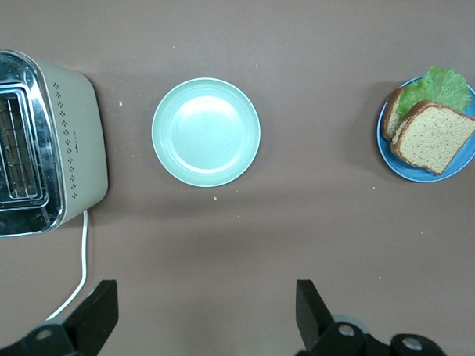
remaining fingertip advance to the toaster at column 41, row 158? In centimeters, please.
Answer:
24.5 centimeters
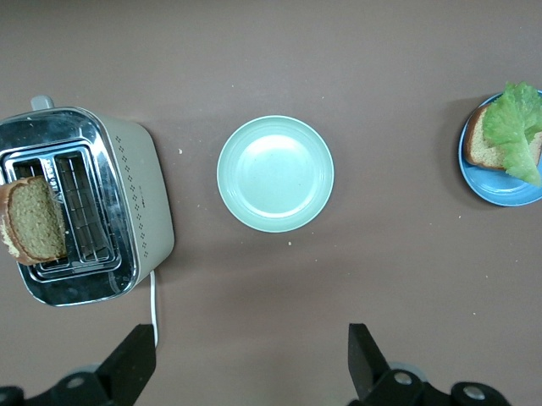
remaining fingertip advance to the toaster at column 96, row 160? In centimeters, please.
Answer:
24.2 centimeters
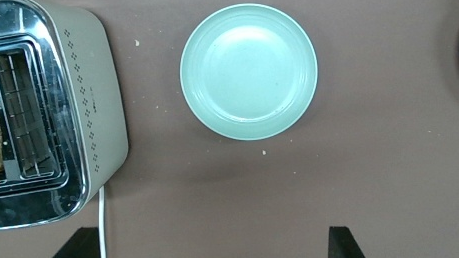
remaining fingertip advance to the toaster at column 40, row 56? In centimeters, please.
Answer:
24.1 centimeters
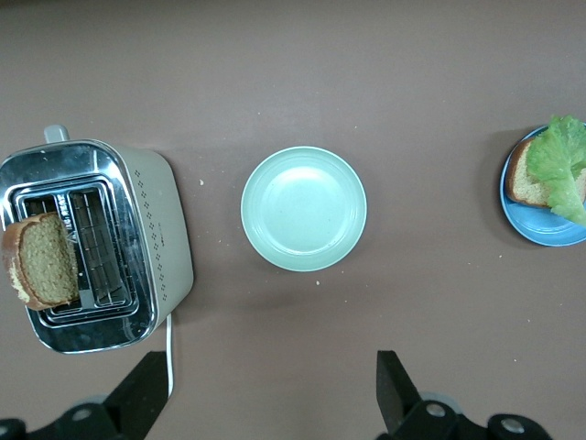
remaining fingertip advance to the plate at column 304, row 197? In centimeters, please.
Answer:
42.0 centimeters
